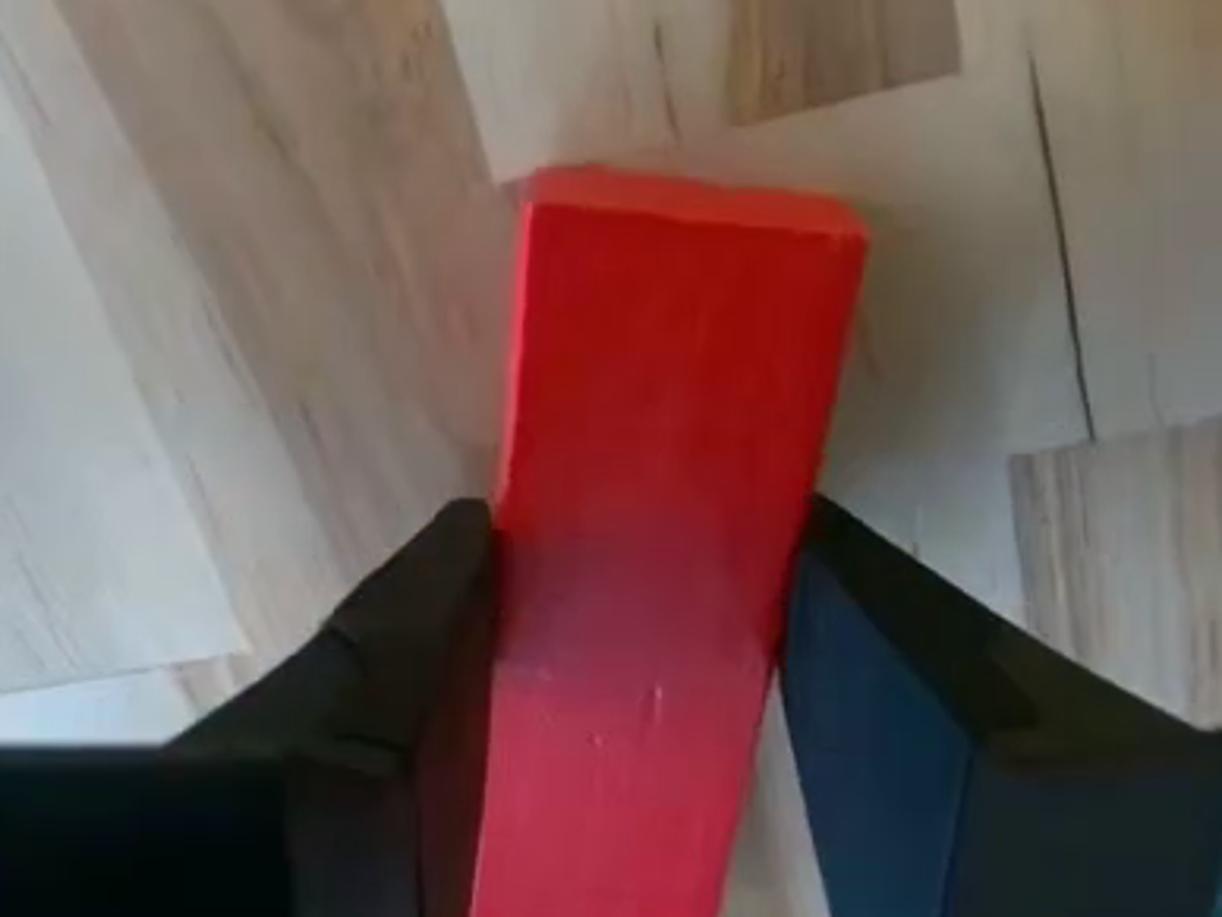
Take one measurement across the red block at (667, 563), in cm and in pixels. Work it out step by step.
Physical span ≈ 2.6 cm
Edges: (504, 547), (789, 575)
Span in the image = sqrt((789 - 504)^2 + (575 - 547)^2) = 286 px
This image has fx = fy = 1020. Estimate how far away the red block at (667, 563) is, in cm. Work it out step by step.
Depth = focal length * physical span / span in the image = 1020 * 2.6 / 286 = 9.3 cm
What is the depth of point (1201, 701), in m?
0.12
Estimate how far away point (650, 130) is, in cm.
9.5
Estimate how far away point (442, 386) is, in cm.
10.7
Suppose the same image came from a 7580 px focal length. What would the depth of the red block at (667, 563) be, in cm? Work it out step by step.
Depth = focal length * physical span / span in the image = 7580 * 2.6 / 286 = 68.9 cm
